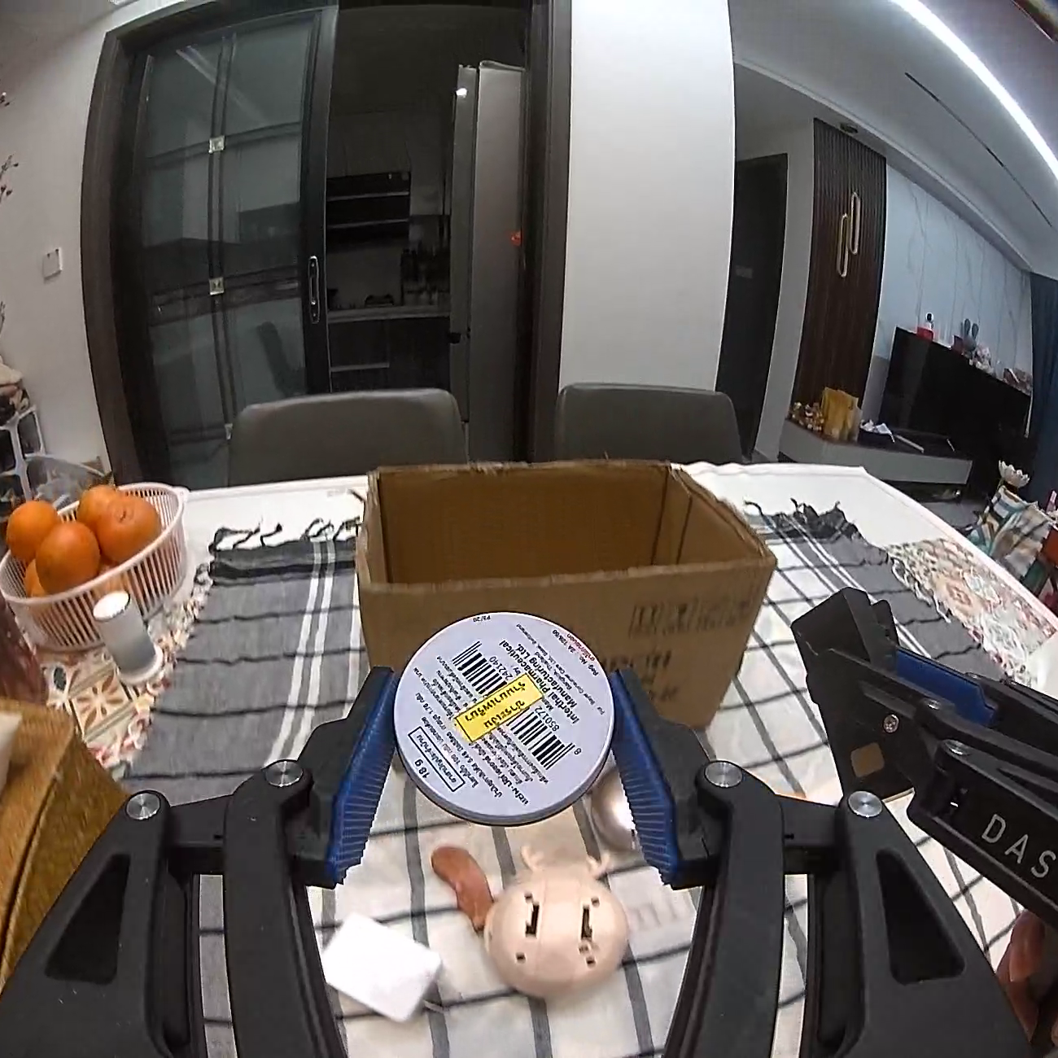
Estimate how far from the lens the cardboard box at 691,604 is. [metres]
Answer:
Along the camera's viewing axis, the cardboard box at 691,604 is 0.254m out.
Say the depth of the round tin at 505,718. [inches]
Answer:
Looking through the camera, the round tin at 505,718 is about 4.0in away.
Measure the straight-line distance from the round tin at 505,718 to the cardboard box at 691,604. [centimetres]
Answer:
The real-world distance between the round tin at 505,718 and the cardboard box at 691,604 is approximately 18.2cm.
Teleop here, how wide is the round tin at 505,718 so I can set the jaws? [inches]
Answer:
From the image, the width of the round tin at 505,718 is estimated at 1.9in.
